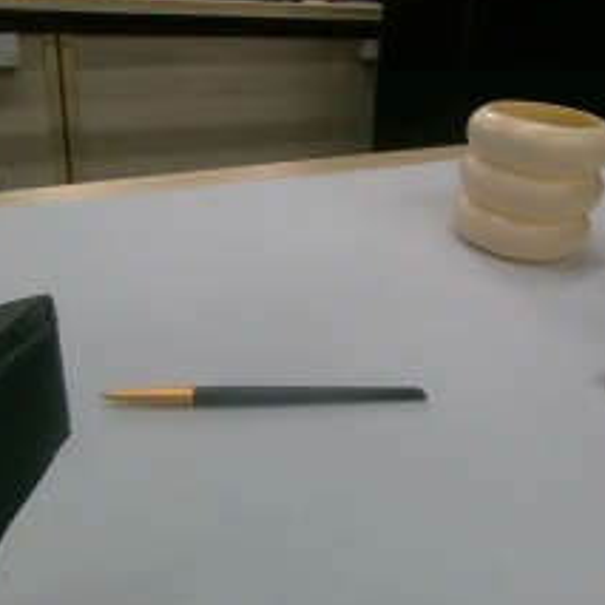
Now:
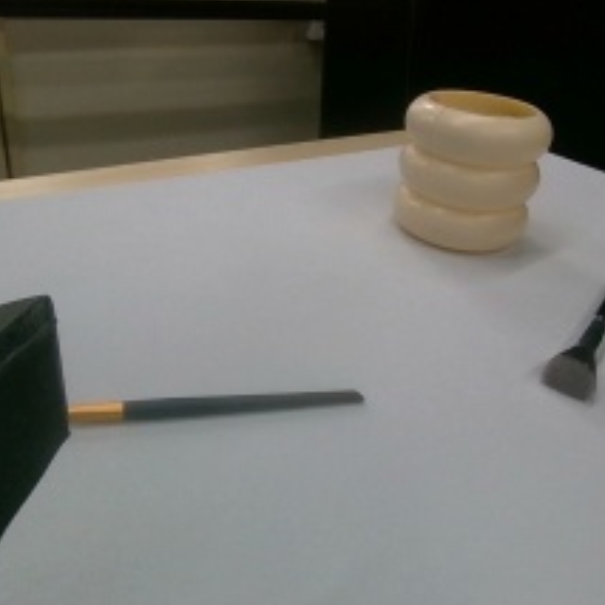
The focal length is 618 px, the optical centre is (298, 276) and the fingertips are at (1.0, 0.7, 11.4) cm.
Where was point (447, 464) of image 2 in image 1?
[510, 462]
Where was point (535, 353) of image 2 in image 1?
[600, 360]
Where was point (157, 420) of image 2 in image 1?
[223, 406]
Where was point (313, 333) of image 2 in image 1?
[373, 333]
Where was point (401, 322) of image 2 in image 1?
[462, 326]
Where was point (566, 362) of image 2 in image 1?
out of view
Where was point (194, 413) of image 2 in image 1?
[259, 402]
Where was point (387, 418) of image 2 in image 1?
[449, 417]
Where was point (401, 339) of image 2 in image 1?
[462, 342]
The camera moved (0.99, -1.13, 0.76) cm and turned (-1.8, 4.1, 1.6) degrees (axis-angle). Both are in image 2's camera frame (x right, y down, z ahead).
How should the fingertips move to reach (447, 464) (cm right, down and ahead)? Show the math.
In image 1: (510, 462)
Lens distortion: small
With the camera's turn undone = (510, 462) rotated by (1.8, -4.1, -1.6) degrees = (465, 432)
Shift in y = 432 - 464 = -32 px
Pixels from centre = 432 - 276 = 156 px
Depth = (focal length · move down - pixels from centre · move ahead) / shift = (618 · (-1.13) - 156 · 0.76) / (-32) = (-698.34 - 118.56) / (-32) = -816.9 / (-32) = 25.5 cm
Right of the camera = (x - centre x) · depth / focal length = (447 - 298) · 25.5 / 618 = 6.1 cm
Down from the camera = (y - centre y) · depth / focal length = (464 - 276) · 25.5 / 618 = 7.8 cm
Offset = (right, down, depth) - fingertips = (6.1, 7.8, 25.5) - (1.0, 0.7, 11.4) = (5.1, 7.1, 14.1) cm
Is that point where the fingertips would close? no
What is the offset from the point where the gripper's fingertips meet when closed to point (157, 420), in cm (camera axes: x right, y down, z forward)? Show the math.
In image 1: (223, 406)
Lens distortion: small
With the camera's turn undone = (223, 406) rotated by (1.8, -4.1, -1.6) degrees = (182, 390)
Shift in y = 390 - 420 = -30 px
Pixels from centre = 390 - 276 = 114 px
Depth = (focal length · move down - pixels from centre · move ahead) / shift = (618 · (-1.13) - 114 · 0.76) / (-30) = (-698.34 - 86.64) / (-30) = -784.98 / (-30) = 26.2 cm
Right of the camera = (x - centre x) · depth / focal length = (157 - 298) · 26.2 / 618 = -6.0 cm
Down from the camera = (y - centre y) · depth / focal length = (420 - 276) · 26.2 / 618 = 6.1 cm
Offset = (right, down, depth) - fingertips = (-6.0, 6.1, 26.2) - (1.0, 0.7, 11.4) = (-7.0, 5.4, 14.8) cm
Is that point where the fingertips would close? no
